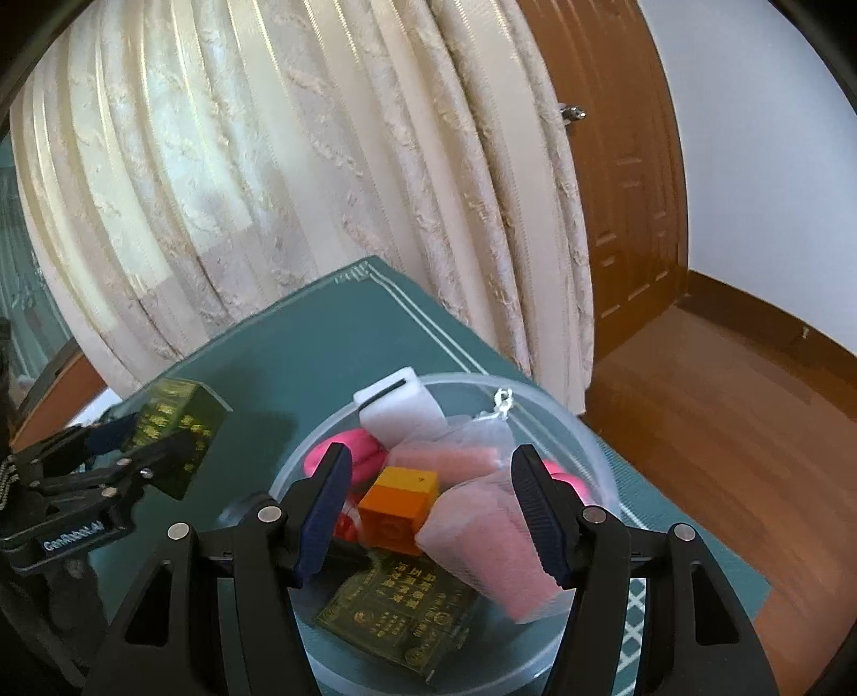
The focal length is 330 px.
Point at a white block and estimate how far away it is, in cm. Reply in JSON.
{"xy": [397, 407], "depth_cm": 20.3}
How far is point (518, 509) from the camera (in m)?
0.12
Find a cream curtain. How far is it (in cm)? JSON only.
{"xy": [268, 188], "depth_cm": 50.2}
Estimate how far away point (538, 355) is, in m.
0.80
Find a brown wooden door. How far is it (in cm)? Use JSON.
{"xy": [622, 188], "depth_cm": 91.2}
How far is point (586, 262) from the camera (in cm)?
79.1
